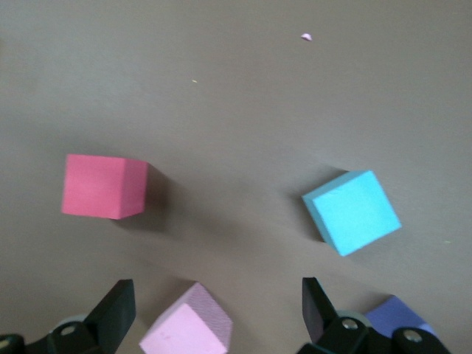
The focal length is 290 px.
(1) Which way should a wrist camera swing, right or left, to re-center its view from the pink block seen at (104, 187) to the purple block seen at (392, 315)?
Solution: right
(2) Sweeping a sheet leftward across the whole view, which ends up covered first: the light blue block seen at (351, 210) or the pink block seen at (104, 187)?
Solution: the light blue block
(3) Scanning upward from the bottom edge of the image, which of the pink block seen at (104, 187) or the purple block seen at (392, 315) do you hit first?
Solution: the purple block
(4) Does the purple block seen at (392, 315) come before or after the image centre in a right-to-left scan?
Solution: before
